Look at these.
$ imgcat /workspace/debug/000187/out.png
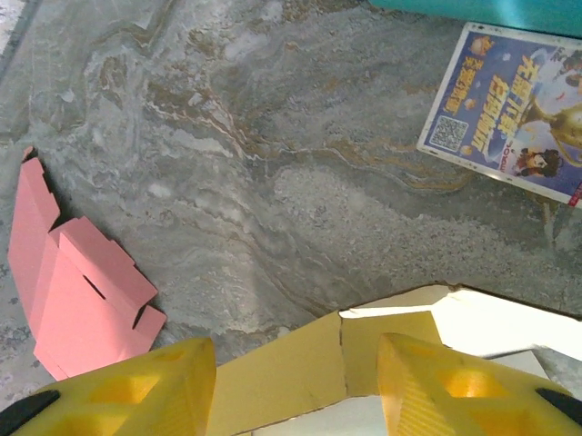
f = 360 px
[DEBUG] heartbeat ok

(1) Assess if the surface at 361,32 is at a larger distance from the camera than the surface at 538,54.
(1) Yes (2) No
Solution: 1
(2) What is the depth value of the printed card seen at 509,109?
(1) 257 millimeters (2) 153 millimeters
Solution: 2
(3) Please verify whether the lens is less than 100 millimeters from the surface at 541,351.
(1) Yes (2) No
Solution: 2
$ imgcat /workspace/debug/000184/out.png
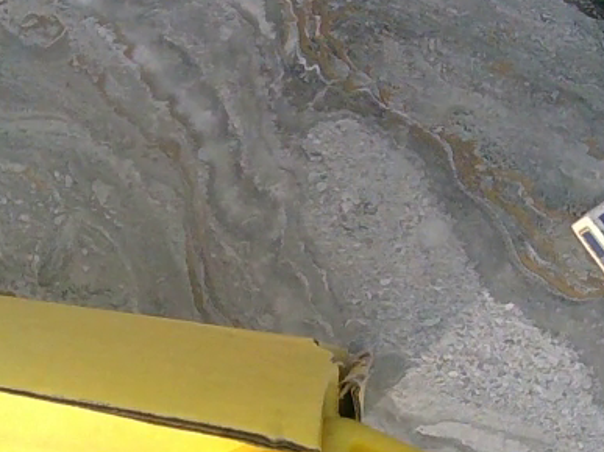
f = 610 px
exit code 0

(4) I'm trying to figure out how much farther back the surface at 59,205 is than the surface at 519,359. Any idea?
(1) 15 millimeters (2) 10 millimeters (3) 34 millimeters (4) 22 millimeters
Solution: 3
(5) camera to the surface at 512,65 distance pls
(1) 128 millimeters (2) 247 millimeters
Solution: 2
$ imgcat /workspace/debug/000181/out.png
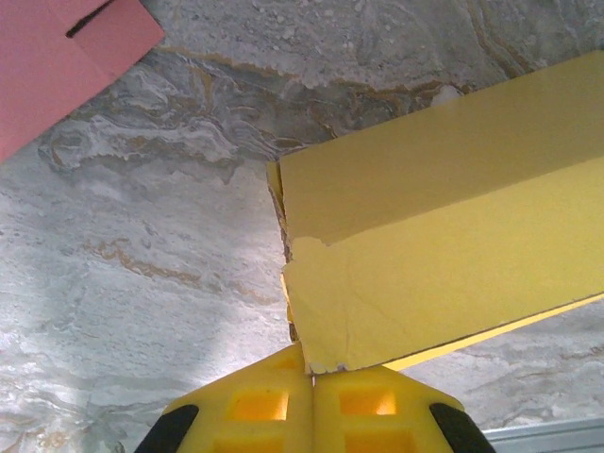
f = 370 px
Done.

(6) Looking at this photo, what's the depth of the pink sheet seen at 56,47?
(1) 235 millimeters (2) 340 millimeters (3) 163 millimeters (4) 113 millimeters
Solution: 3
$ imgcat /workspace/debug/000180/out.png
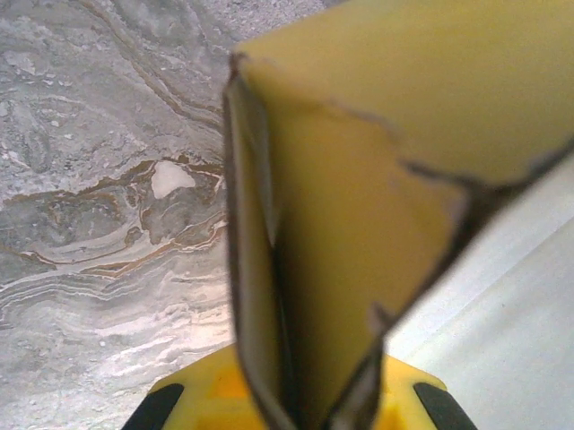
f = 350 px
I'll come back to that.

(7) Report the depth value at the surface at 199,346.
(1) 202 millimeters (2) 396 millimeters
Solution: 1
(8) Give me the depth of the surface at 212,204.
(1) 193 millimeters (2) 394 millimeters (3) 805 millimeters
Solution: 1
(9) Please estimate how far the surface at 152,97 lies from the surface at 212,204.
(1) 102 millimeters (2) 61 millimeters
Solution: 2
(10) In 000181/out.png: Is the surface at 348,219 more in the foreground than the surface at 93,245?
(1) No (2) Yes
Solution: 2
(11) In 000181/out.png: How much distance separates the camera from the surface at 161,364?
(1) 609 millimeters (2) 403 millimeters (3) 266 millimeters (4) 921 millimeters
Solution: 3
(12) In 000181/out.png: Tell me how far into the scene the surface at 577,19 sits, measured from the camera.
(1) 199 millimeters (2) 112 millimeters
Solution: 1
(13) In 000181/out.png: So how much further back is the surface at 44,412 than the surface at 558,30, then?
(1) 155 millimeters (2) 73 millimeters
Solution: 2
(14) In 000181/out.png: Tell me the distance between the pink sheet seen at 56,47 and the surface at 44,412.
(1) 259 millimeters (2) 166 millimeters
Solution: 1
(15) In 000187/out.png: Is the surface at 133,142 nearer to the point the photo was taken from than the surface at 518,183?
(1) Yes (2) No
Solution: 2
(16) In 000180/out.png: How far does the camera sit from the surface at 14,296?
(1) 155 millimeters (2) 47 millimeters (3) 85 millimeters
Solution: 1
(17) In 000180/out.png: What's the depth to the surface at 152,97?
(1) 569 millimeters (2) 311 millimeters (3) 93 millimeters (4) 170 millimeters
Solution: 4
